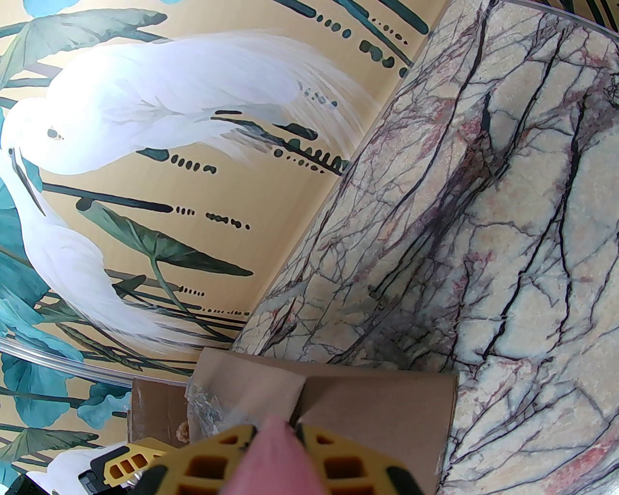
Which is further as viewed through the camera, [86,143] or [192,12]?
[86,143]

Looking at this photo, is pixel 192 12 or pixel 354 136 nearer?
pixel 192 12

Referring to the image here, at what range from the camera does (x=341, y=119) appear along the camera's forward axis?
1.523 ft

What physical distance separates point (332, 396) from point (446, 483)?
0.580ft

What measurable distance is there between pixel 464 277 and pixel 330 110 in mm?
318

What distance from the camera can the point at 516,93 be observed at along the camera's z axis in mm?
223

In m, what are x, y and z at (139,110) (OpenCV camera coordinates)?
(-0.200, -0.200, 0.402)

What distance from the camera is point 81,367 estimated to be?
77.4 cm

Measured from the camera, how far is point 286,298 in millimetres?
566

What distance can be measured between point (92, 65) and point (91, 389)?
0.846 m

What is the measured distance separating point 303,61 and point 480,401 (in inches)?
17.96

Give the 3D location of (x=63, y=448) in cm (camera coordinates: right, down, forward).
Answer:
(-58.0, 53.2, 58.1)

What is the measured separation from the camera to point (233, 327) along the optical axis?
2.461 ft

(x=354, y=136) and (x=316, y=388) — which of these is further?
(x=354, y=136)

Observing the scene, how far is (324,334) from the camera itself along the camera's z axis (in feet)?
1.440

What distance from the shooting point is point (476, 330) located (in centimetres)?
23.6

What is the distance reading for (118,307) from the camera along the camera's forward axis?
2.135 feet
